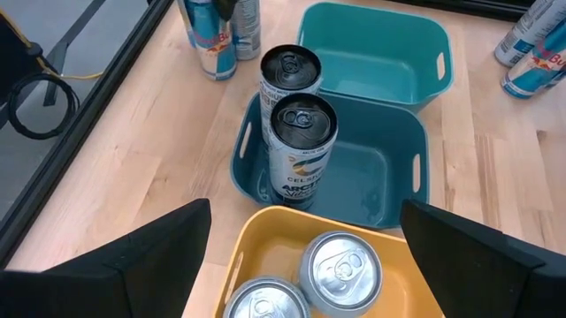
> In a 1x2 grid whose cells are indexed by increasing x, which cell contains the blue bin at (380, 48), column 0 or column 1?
column 1
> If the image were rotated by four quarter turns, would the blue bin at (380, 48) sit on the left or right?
right
